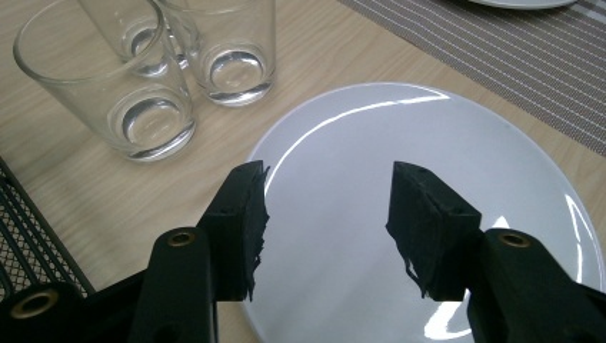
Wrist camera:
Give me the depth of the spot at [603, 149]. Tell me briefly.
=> 22.4cm, roughly.
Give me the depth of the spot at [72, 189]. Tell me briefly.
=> 21.1cm, roughly.
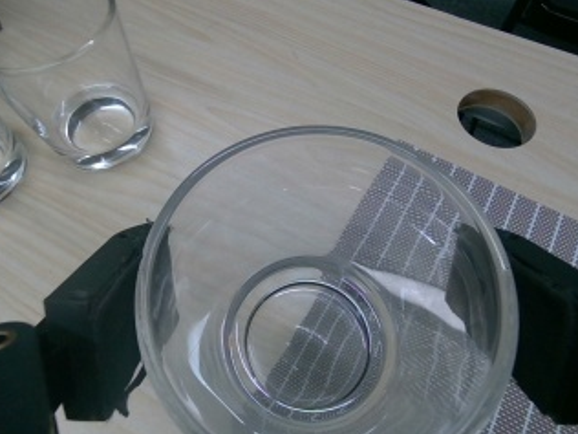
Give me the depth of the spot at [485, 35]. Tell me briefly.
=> 30.2cm, roughly.
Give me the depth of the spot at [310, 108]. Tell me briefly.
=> 26.6cm, roughly.
